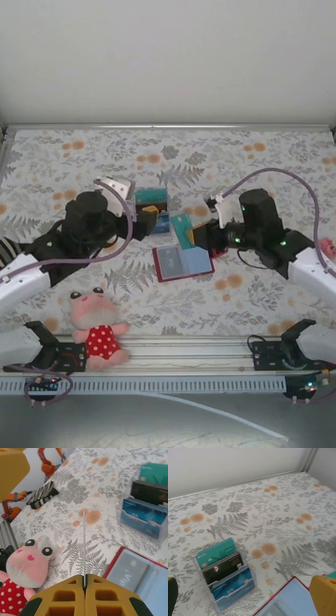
- How much more forward travel do the fingers need to be level with the wallet at pixel column 294, row 602 (centimeters)?
- Roughly 14.0 centimeters ahead of the tips.
- How big is the sideways gap from the hand to the wallet at pixel column 294, row 602, and which way (centimeters)?
- Approximately 11.7 centimeters to the right.
- Quick one: in the hand's frame, is the wallet at pixel column 294, row 602 up or down from the tool line, and how far (centimeters)?
- The wallet at pixel column 294, row 602 is 20.0 centimeters down.
